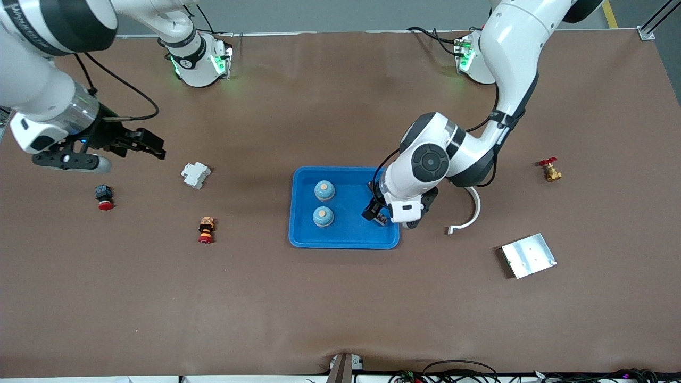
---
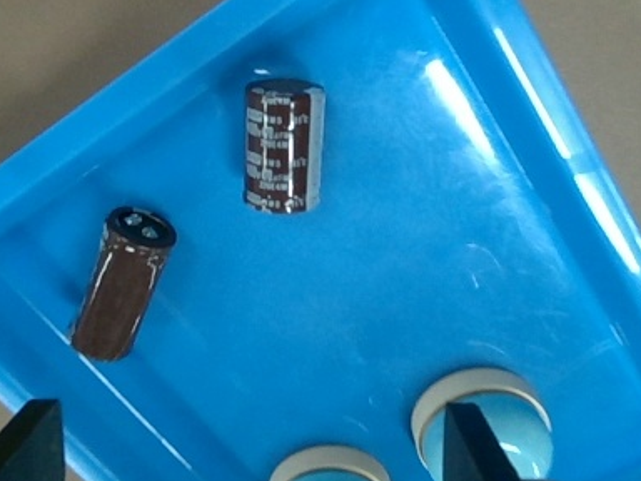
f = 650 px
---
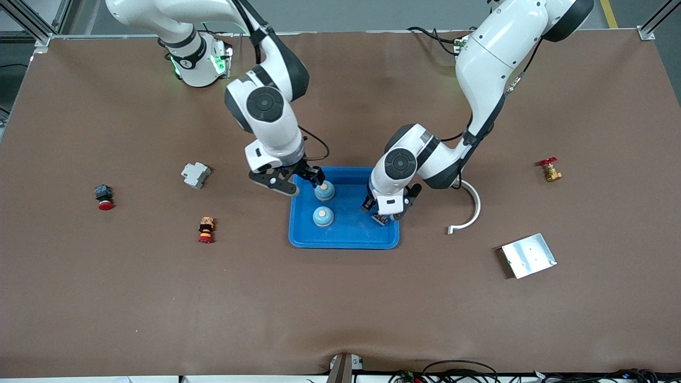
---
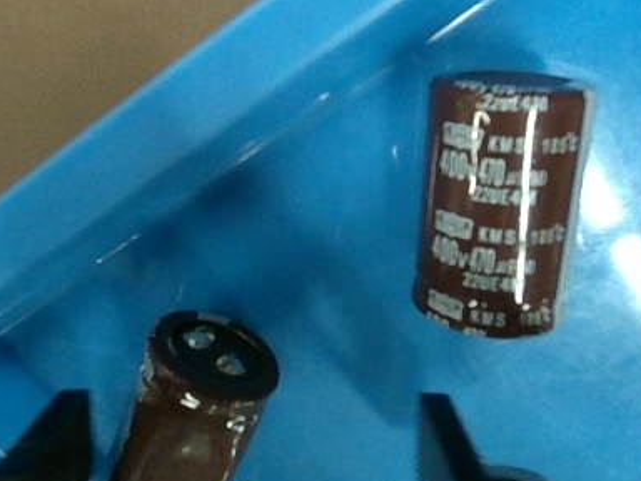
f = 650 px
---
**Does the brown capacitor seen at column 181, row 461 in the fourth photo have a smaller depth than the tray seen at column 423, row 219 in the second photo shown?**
Yep.

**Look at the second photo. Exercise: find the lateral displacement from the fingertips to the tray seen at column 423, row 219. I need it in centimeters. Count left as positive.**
-6.5

